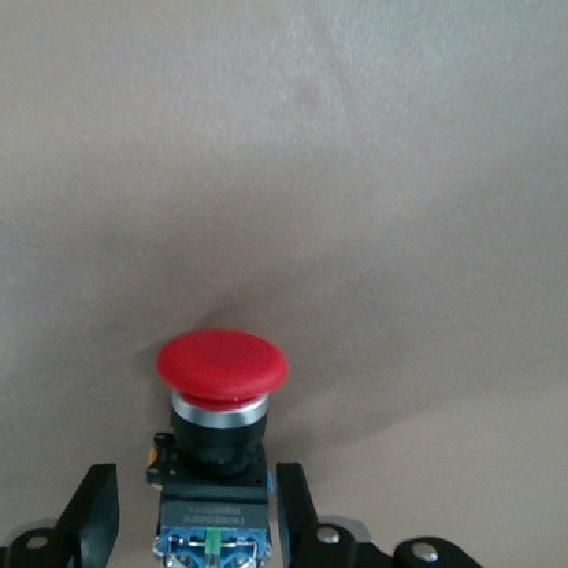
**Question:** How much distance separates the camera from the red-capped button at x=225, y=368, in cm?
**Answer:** About 15.6 cm

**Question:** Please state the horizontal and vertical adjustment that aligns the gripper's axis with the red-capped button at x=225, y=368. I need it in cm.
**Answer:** 0.9 cm to the right and 3.9 cm up

